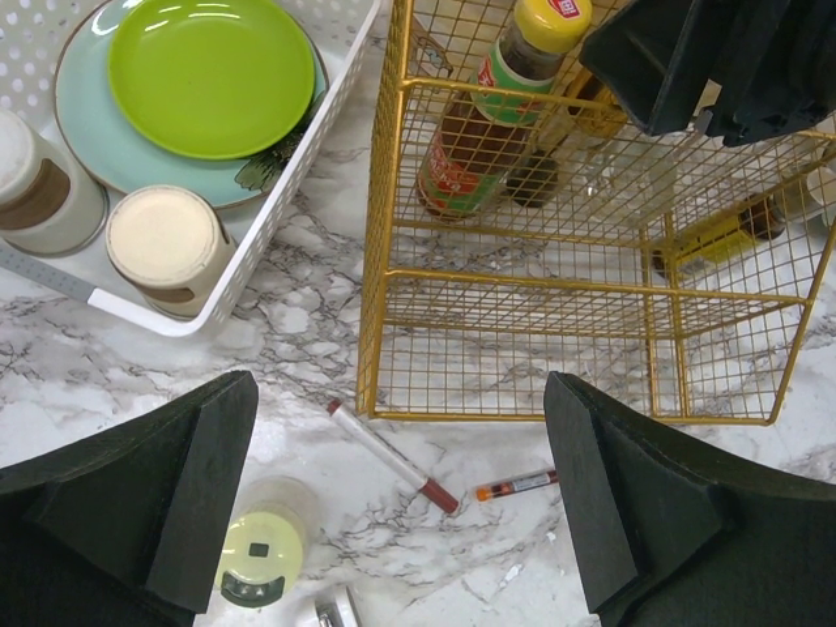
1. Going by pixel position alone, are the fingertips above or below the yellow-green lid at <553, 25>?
Below
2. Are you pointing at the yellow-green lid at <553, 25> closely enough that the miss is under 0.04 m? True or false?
False
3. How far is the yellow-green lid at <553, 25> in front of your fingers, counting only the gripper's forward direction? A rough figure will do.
Approximately 15 cm
